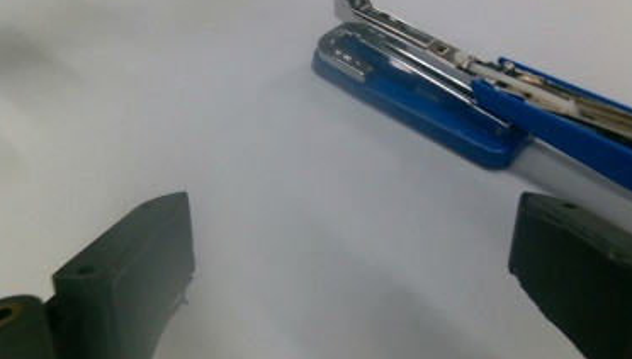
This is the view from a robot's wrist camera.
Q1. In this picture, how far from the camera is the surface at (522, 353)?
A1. 12.8 cm

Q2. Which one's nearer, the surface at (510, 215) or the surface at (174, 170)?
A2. the surface at (510, 215)

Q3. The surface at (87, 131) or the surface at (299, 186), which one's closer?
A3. the surface at (299, 186)

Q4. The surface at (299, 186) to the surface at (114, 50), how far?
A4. 19.8 cm

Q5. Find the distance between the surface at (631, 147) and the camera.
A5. 13.7 cm

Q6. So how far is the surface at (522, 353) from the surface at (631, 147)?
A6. 8.7 cm

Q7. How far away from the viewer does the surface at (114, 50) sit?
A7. 27.6 cm

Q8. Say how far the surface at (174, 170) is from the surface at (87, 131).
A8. 7.2 cm

